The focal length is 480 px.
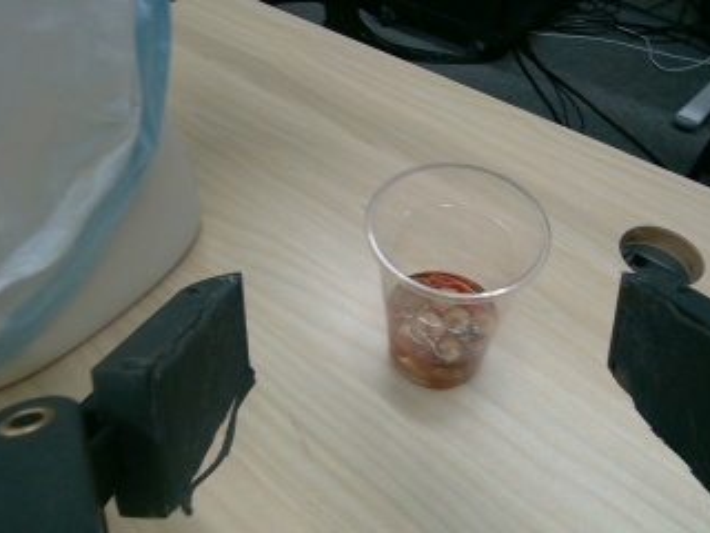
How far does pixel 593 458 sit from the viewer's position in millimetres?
213

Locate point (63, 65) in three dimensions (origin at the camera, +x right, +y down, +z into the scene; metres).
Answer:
(-0.097, -0.067, 0.166)

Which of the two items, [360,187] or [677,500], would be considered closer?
[677,500]

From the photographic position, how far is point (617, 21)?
1763 mm

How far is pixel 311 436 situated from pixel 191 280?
0.121 m

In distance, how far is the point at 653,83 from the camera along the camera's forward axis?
4.913ft

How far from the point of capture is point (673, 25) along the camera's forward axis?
1.702 meters

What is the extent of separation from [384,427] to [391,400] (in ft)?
0.045

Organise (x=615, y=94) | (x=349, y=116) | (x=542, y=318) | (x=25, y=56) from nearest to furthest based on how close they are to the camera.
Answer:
(x=25, y=56)
(x=542, y=318)
(x=349, y=116)
(x=615, y=94)

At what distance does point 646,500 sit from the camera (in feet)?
0.659

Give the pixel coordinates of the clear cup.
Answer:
(458, 292)

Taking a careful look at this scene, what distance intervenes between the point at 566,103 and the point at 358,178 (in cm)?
135.4

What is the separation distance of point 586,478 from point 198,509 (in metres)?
0.171

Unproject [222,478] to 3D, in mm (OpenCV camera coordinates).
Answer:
(-58, 95, 217)

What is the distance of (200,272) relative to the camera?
11.56 inches

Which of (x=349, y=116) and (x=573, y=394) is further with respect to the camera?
(x=349, y=116)

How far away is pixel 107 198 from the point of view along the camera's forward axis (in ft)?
0.673

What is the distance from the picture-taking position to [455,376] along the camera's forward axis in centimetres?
22.8
